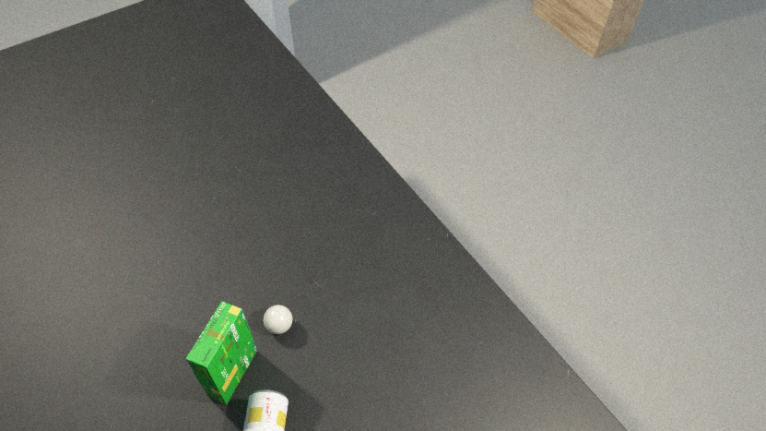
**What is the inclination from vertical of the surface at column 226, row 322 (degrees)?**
Approximately 89°.

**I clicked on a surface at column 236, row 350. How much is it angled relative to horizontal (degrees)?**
Approximately 90°.

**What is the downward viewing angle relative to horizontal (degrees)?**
Approximately 53°.

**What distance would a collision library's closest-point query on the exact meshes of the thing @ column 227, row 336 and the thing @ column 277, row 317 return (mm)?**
Approximately 28 mm.

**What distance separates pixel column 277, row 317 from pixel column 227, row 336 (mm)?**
Approximately 118 mm.

